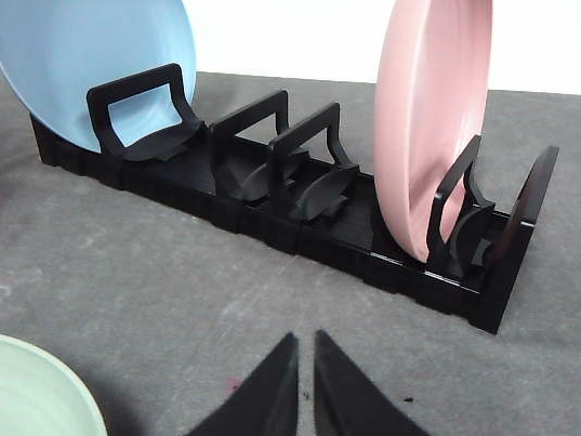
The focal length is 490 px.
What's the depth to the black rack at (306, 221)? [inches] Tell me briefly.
The depth of the black rack at (306, 221) is 14.1 in.
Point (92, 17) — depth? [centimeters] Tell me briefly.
Point (92, 17) lies at roughly 43.7 cm from the camera.
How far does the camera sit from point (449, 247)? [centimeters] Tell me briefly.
The z-distance from the camera to point (449, 247) is 32.8 cm.
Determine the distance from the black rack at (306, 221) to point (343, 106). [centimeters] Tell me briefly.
The estimated distance from point (343, 106) to the black rack at (306, 221) is 29.9 cm.
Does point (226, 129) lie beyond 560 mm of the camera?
no
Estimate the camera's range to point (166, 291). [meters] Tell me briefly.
Seen from the camera, point (166, 291) lies at a depth of 0.313 m.
